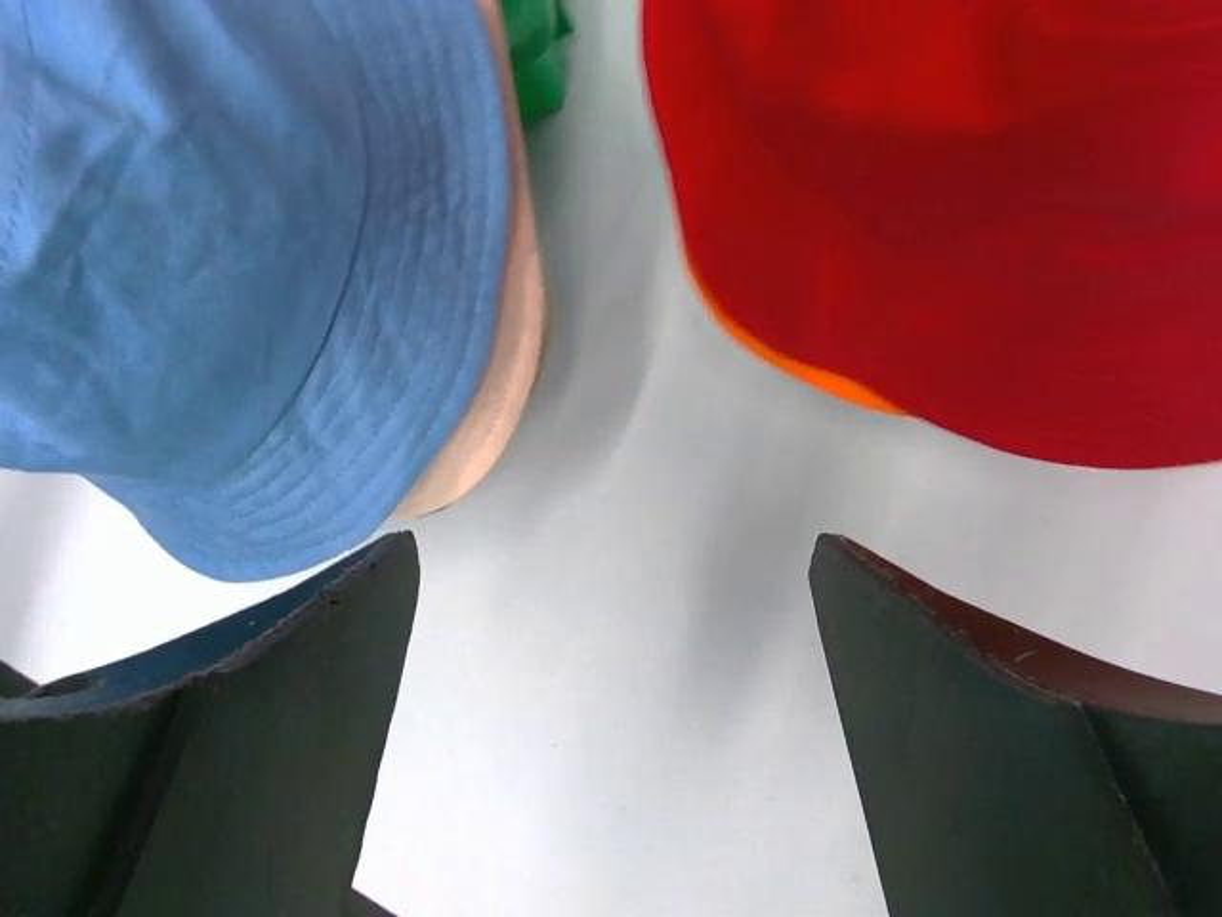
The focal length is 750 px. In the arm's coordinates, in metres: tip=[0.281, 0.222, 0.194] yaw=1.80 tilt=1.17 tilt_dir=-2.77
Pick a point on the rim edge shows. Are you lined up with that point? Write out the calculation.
Rim edge shows: at (510, 365)
Spot straight below the gripper: (756, 595)
Offset right in the image ≈ -0.061 m
Offset up in the image ≈ 0.070 m
Image right, in the arm's axes = (cos(yaw), sin(yaw)) = (cos(1.80), sin(1.80)) = (-0.227, 0.974)
Image up, in the arm's axes = (-sin(yaw), cos(yaw)) = (-0.974, -0.227)
Move = offset right × image right + offset up × image up = -0.061 × (-0.227, 0.974) + 0.070 × (-0.974, -0.227) = (-0.054, -0.075) m
New position = tip + move = (0.281, 0.222) + (-0.054, -0.075) = (0.227, 0.147) m
Length of the move = √((-0.054)² + (-0.075)²) = 0.092 m
Lined up (within 0.02 m)? 0.092 ≥ 0.02, so no
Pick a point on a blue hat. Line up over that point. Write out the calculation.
Blue hat: at (231, 251)
Spot straight below the gripper: (756, 595)
Offset right in the image ≈ -0.084 m
Offset up in the image ≈ 0.067 m
Image right, in the arm's axes = (cos(yaw), sin(yaw)) = (cos(1.80), sin(1.80)) = (-0.227, 0.974)
Image up, in the arm's axes = (-sin(yaw), cos(yaw)) = (-0.974, -0.227)
Move = offset right × image right + offset up × image up = -0.084 × (-0.227, 0.974) + 0.067 × (-0.974, -0.227) = (-0.046, -0.097) m
New position = tip + move = (0.281, 0.222) + (-0.046, -0.097) = (0.235, 0.125) m
Length of the move = √((-0.046)² + (-0.097)²) = 0.107 m
Lined up before the move (within 0.02 m)? 0.107 ≥ 0.02, so no
